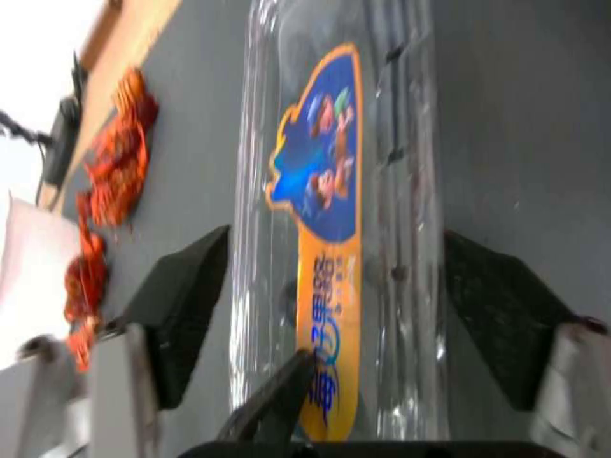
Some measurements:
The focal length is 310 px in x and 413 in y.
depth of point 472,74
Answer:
Around 13.8 cm
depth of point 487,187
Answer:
Around 12.6 cm
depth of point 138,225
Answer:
Around 35.0 cm
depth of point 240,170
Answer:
Around 23.9 cm
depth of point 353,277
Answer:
Around 13.4 cm
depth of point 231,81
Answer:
Around 27.5 cm
